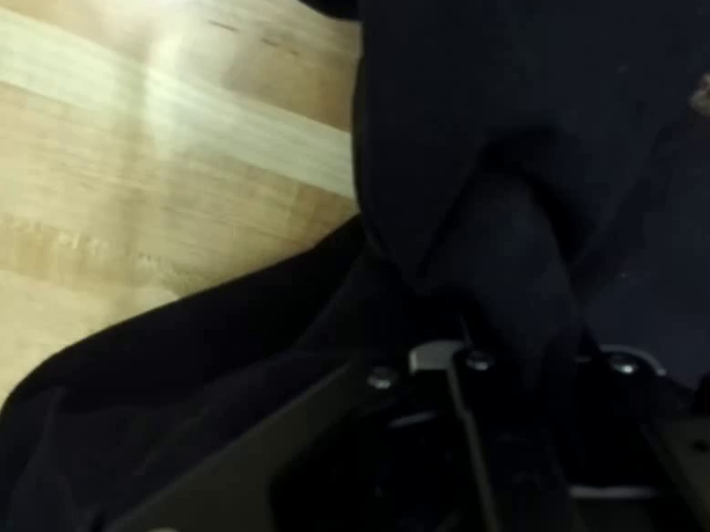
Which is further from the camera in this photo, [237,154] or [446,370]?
[237,154]

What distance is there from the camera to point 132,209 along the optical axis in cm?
28.6

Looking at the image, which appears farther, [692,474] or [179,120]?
[179,120]

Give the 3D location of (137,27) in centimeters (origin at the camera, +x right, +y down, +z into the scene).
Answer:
(-8.2, -9.0, 25.9)

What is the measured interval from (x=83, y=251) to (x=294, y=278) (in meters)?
0.091

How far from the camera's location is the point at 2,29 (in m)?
0.257

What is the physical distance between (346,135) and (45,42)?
118mm

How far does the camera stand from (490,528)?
78 millimetres

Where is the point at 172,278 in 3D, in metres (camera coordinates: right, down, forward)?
(-0.079, 0.005, 0.298)

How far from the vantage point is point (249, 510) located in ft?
0.289

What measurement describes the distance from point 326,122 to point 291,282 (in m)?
0.067

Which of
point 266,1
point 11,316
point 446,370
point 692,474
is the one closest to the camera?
point 692,474

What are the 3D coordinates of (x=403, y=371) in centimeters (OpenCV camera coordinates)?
(0.9, 1.9, 12.0)

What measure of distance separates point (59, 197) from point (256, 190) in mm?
79

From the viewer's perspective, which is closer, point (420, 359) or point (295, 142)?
point (420, 359)

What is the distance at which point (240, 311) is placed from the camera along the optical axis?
272 millimetres

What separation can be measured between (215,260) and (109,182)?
0.053 meters

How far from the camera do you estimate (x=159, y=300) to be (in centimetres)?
30.1

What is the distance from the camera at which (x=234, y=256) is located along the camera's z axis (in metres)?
0.295

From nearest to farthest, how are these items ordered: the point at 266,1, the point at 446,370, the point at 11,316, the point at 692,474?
1. the point at 692,474
2. the point at 446,370
3. the point at 266,1
4. the point at 11,316

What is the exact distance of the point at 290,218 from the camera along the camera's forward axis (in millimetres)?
290

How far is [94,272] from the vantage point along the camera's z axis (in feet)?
0.966
